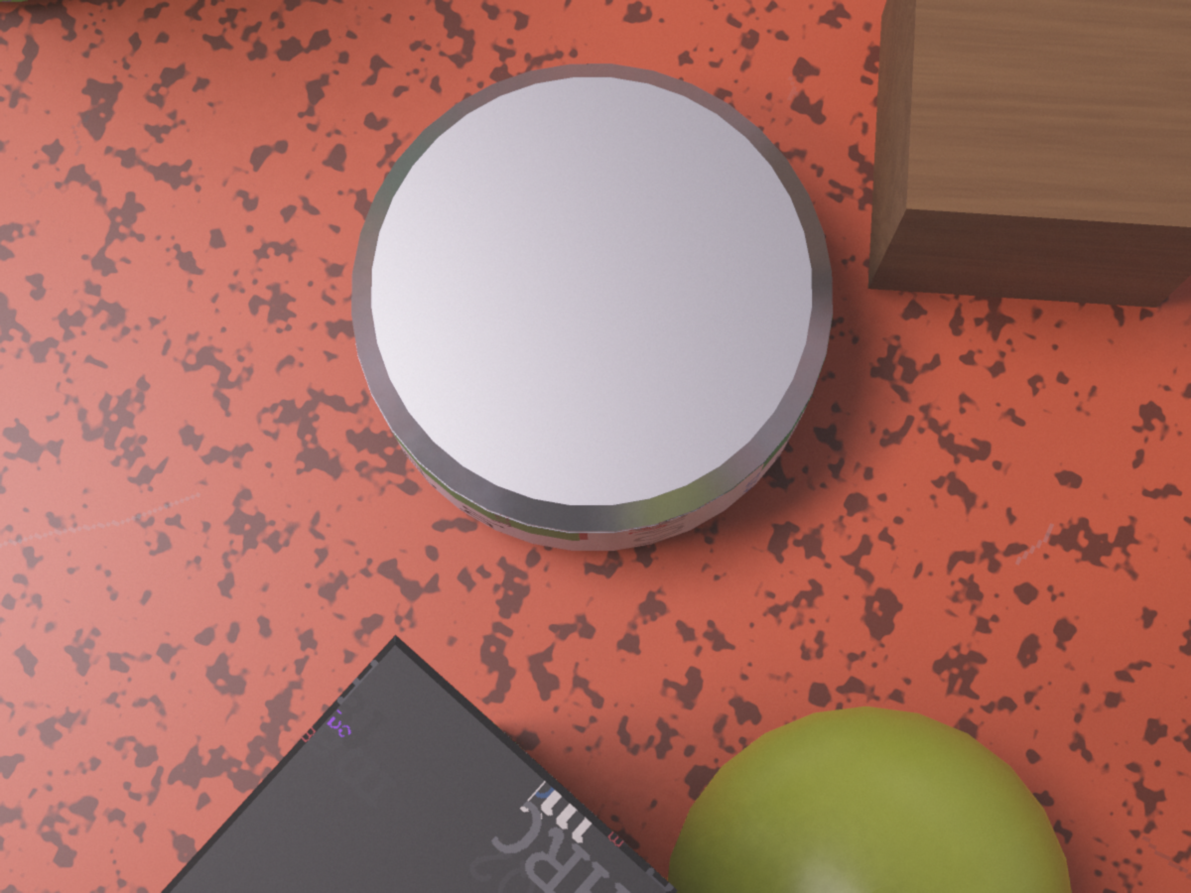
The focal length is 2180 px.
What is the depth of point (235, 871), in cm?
21.2
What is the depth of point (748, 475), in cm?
38.0
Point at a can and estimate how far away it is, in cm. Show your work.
Location: (592, 305)
Edges: (474, 93), (715, 514)
Apparent size = sqrt((715 - 474)**2 + (514 - 93)**2) = 485 px
Physical size ~ 8.6 cm
Depth = focal length * physical size / apparent size = 2180 * 8.6 / 485 = 38.7 cm
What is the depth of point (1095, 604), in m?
0.406
